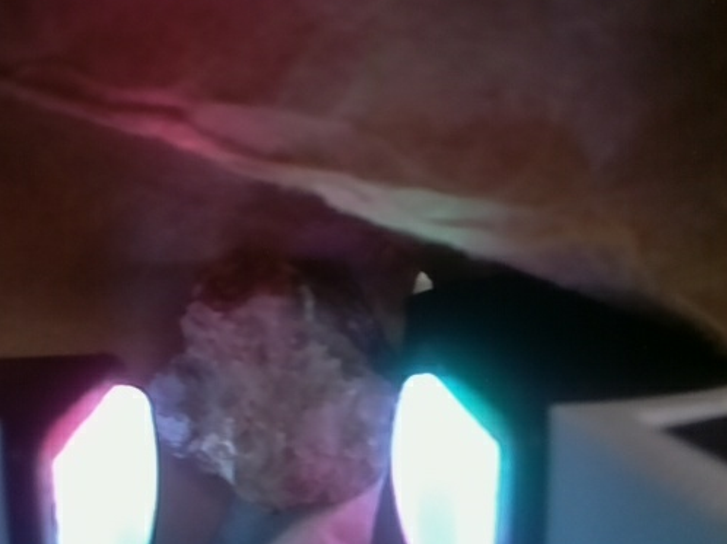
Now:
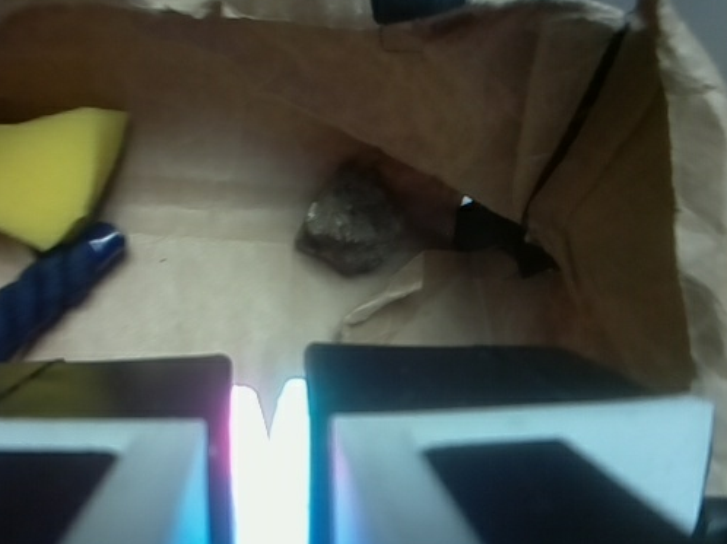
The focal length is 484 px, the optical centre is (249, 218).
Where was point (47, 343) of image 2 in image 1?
out of view
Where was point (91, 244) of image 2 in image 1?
out of view
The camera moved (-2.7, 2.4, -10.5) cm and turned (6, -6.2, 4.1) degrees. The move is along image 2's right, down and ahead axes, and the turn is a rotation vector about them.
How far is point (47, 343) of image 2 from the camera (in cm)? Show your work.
Same point in image 1: out of view, so can't triangulate
Estimated depth ≈ 14.8 cm
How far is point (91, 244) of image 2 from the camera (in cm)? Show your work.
Same point in image 1: out of view, so can't triangulate
Estimated depth ≈ 14.8 cm
